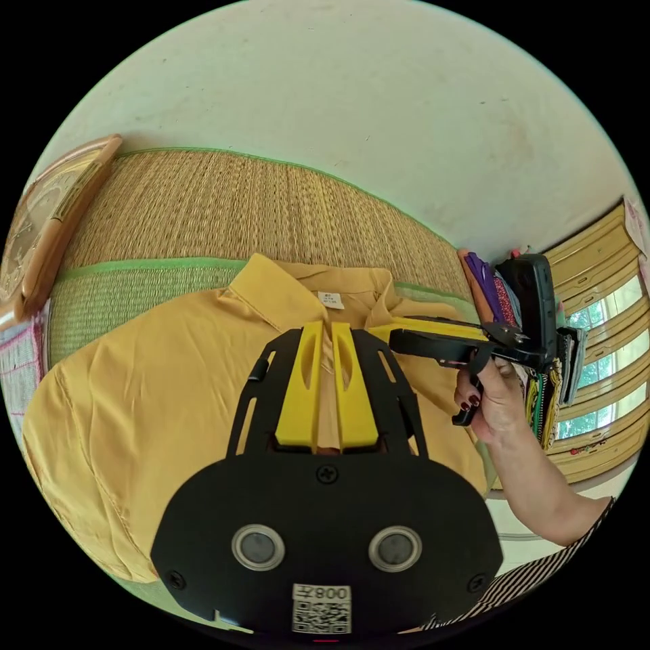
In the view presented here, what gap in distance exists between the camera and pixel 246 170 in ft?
0.832

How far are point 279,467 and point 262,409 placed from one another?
0.089 ft

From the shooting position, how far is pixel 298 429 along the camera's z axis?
65 millimetres

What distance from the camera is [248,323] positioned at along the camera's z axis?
0.186 metres

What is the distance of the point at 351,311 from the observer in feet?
0.836

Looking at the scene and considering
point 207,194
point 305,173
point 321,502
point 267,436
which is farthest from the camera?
point 305,173

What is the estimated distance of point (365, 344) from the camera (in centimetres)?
10.4

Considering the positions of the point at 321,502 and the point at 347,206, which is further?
the point at 347,206

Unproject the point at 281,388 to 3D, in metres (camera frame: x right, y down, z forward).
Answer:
(-0.020, 0.025, 0.080)

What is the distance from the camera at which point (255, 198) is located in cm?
24.9

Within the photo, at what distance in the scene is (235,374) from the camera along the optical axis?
17.1 centimetres

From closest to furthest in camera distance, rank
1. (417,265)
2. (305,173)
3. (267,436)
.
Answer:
(267,436)
(305,173)
(417,265)

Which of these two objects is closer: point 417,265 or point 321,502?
point 321,502

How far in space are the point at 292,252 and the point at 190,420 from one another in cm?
24.3

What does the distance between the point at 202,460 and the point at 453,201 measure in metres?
0.829

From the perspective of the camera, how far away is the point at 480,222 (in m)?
0.546

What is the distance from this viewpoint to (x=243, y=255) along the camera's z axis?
0.220 metres

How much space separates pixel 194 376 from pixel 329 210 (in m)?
0.348

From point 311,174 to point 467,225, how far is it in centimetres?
64.4

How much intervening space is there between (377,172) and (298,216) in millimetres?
277

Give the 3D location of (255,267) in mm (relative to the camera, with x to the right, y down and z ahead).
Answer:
(-71, -63, 175)

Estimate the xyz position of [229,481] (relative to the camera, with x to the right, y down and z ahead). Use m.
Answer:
(-0.030, 0.045, 0.043)

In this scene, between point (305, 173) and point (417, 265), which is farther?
point (417, 265)
